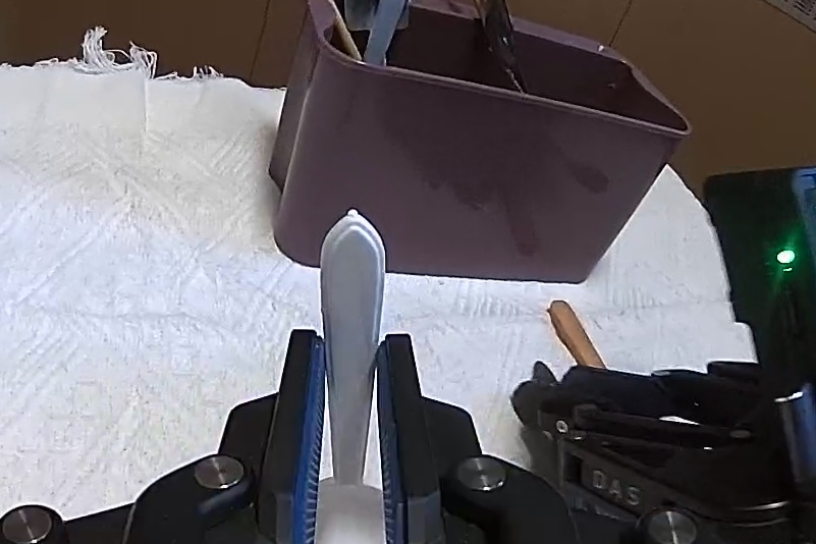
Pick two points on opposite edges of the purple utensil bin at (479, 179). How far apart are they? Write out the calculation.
True span ~ 11.2 cm
Edge pixels: (468, 276), (486, 51)
Span in the image = sqrt((486 - 468)**2 + (276 - 51)**2) = 226 px
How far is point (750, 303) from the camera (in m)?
0.135
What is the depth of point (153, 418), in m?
0.202
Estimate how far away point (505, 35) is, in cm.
29.2
